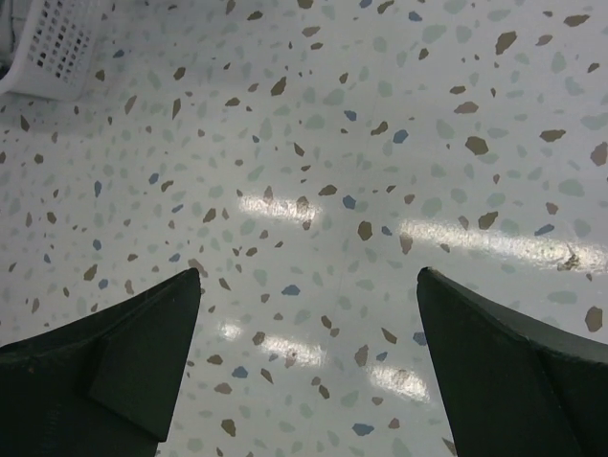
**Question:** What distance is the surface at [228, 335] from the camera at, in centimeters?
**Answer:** 40.2

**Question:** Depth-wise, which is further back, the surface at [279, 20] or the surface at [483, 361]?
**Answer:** surface at [279, 20]

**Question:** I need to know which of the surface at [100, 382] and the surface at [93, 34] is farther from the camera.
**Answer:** surface at [93, 34]

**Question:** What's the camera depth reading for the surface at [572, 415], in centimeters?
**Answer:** 6.1

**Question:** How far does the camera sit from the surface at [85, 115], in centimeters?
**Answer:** 51.3

